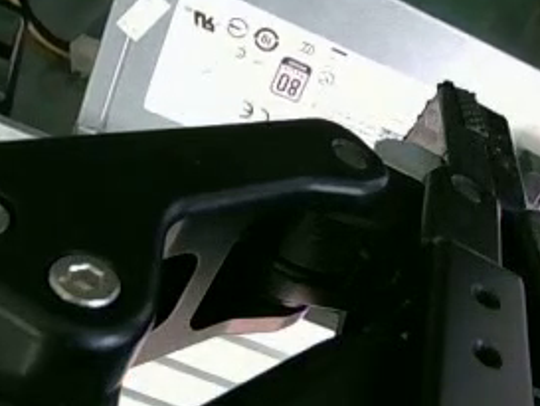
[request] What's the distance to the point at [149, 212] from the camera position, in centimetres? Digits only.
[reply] 9.1
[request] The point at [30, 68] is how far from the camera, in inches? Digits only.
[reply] 10.9
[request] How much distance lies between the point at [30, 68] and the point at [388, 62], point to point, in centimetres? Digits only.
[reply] 13.0
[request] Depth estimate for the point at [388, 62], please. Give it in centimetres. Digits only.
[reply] 21.1
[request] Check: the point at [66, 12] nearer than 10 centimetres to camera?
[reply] No.
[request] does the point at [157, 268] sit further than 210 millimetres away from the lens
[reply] No.
